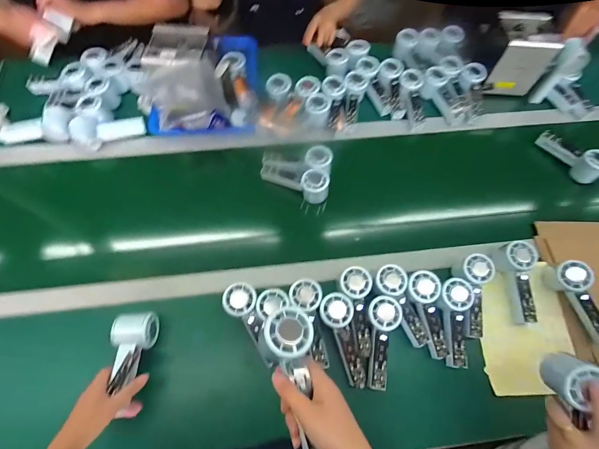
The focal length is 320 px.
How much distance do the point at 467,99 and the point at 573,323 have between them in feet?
1.744

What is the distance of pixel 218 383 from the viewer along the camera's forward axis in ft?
2.126

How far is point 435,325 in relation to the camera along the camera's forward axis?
0.563 meters

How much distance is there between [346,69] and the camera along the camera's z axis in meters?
0.807

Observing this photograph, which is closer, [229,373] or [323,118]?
[229,373]

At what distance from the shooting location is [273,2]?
3.212 feet

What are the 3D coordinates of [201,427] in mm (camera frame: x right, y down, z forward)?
(-188, 392, 619)

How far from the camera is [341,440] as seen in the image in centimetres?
32.8

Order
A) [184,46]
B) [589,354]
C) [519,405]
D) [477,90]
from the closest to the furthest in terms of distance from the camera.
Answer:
1. [519,405]
2. [589,354]
3. [184,46]
4. [477,90]

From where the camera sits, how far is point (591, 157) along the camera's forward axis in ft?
2.290

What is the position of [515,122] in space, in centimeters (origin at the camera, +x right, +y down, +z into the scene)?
(56.9, -26.8, 84.6)

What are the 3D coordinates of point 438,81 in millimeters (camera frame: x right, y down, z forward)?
(339, -348, 784)

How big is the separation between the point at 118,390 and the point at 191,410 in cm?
18.6

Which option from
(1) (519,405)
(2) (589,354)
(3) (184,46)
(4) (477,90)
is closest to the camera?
(1) (519,405)

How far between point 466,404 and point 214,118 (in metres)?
0.765

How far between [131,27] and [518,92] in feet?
3.413

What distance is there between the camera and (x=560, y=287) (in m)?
0.624

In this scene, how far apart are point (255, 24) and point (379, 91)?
51.0 cm

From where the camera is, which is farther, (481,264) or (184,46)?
(184,46)

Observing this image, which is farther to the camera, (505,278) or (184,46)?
(184,46)

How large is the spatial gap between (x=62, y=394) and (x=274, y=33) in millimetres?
1077

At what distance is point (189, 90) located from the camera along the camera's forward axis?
26.59 inches

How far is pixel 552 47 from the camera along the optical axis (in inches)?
28.28
